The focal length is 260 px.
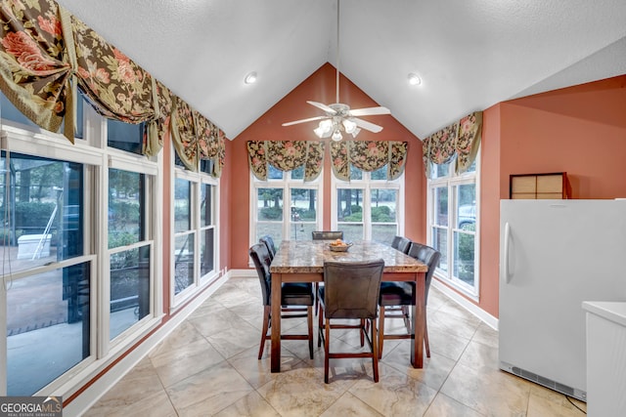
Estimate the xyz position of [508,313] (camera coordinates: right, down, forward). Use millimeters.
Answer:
(1654, 895, 2162)

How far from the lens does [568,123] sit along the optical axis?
2611mm

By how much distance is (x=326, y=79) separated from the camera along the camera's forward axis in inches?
190

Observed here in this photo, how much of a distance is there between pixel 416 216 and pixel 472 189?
1398 millimetres

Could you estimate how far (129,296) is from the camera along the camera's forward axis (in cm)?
238

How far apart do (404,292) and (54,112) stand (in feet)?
9.07

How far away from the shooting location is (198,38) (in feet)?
7.62

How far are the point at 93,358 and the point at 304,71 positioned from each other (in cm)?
463

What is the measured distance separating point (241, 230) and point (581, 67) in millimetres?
4850

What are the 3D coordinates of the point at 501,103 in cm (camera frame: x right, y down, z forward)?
(211, -119, 287)

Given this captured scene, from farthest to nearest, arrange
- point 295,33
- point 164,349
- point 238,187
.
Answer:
1. point 238,187
2. point 295,33
3. point 164,349

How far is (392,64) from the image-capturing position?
354 centimetres

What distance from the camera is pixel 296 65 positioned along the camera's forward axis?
13.5 ft

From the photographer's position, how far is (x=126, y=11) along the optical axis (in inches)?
68.3

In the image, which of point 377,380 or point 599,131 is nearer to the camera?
point 377,380

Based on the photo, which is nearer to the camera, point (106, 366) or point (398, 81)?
point (106, 366)

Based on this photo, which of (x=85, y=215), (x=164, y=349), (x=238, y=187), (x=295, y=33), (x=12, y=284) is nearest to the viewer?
(x=12, y=284)

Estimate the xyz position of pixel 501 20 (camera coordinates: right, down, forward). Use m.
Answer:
(1.61, -1.61, 2.18)

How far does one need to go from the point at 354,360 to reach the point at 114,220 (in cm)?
241

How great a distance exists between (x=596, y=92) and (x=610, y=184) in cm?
93

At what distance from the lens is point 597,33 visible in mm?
1897

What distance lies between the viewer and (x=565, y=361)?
1.90m

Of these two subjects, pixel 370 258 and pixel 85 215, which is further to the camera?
pixel 370 258
